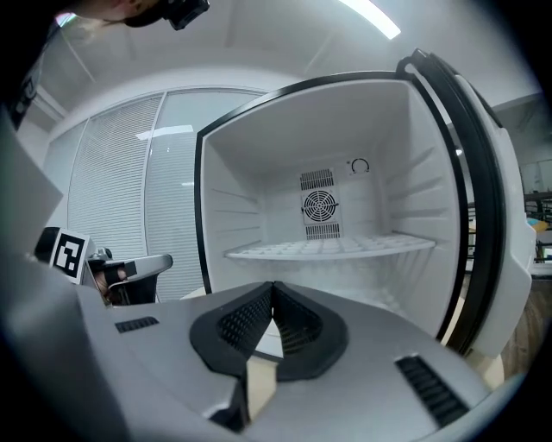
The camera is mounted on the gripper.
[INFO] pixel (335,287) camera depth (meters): 0.322
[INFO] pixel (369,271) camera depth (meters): 0.289
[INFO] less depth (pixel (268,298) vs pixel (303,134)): pixel (268,298)
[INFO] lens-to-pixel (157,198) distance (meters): 0.748
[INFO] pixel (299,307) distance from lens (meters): 0.072
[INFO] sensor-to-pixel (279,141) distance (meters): 0.246
